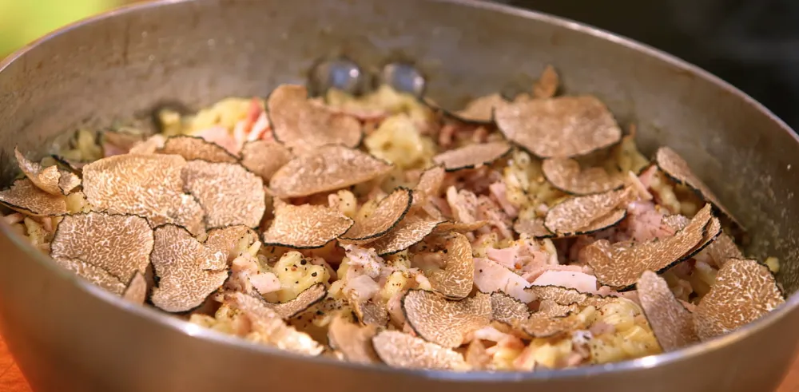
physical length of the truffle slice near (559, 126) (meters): 0.044
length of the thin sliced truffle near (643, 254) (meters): 0.037
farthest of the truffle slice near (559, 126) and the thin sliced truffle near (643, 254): truffle slice
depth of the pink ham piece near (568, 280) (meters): 0.317
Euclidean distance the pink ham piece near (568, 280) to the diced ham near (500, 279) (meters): 0.020
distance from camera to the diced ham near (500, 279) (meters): 0.315
